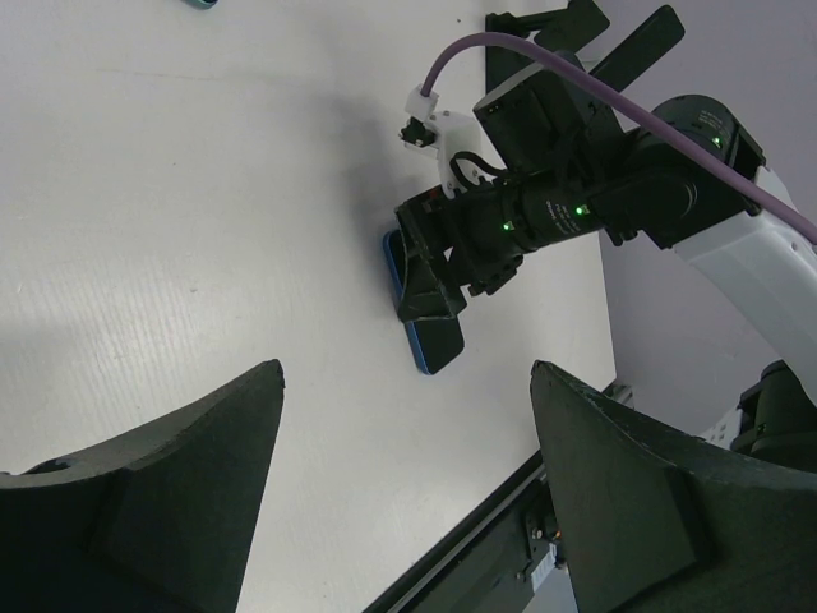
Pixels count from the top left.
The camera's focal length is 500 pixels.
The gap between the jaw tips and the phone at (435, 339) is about 349 millimeters.
